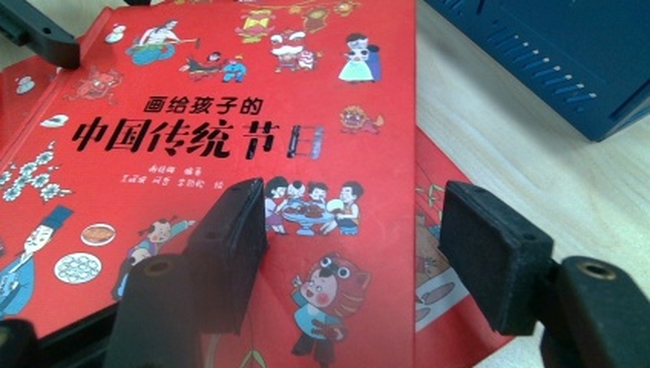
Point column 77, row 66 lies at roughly 0.164 meters from the camera.
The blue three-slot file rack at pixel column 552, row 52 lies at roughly 0.152 meters from the camera.
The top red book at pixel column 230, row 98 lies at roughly 0.130 meters from the camera.
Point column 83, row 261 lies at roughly 0.095 meters from the camera.
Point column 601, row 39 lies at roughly 0.132 meters from the camera.
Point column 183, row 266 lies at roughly 0.061 meters from the camera.
